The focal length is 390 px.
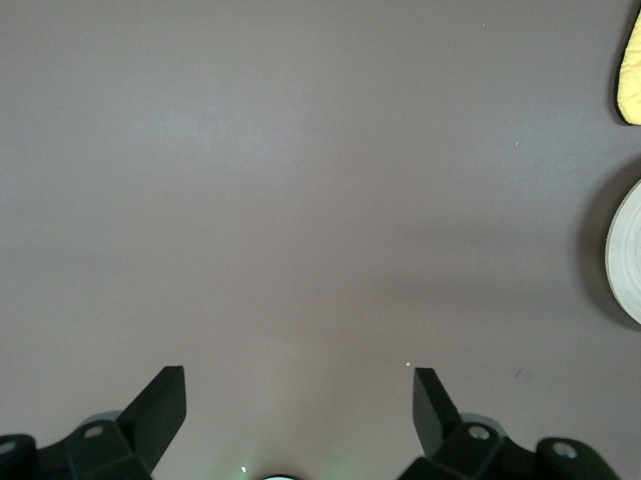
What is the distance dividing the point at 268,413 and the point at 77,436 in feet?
2.085

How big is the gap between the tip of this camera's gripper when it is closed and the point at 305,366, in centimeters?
52.6

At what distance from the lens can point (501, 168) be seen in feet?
1.955

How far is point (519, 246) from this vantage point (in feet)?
2.021

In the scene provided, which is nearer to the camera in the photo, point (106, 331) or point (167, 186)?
point (167, 186)

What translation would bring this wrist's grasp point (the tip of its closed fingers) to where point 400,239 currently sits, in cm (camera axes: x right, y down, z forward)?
(13.2, -7.0, 45.7)

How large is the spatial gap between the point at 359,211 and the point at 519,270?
0.276 meters

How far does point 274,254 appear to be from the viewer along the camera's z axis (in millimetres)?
635

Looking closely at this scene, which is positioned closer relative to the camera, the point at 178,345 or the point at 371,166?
the point at 371,166

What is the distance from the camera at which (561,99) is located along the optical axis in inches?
22.62

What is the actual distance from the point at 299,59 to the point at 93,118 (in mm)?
339

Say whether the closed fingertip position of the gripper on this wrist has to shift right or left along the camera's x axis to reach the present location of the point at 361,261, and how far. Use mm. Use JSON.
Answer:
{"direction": "right", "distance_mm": 71}

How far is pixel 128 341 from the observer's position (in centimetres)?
67.5

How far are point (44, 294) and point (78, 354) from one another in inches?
4.74

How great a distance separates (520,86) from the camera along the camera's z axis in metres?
0.574

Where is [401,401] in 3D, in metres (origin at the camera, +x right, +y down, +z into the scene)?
(0.134, 0.274, 0.672)

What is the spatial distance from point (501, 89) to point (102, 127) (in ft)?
2.031

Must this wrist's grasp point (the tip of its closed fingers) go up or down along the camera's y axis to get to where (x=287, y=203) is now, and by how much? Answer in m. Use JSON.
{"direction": "up", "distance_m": 0.127}

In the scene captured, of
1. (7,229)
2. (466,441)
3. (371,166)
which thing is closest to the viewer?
(466,441)

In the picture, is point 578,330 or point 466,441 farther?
point 578,330

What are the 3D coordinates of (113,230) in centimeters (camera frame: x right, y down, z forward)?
(-34.9, -2.3, 64.1)

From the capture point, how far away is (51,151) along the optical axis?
0.622 metres

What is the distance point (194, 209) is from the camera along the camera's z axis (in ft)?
2.060

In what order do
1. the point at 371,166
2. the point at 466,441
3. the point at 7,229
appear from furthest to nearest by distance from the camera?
1. the point at 7,229
2. the point at 371,166
3. the point at 466,441

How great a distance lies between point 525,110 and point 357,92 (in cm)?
25.4

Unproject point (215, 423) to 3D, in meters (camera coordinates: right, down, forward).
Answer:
(-0.194, 0.324, 0.696)

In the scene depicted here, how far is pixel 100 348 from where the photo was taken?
68.0cm
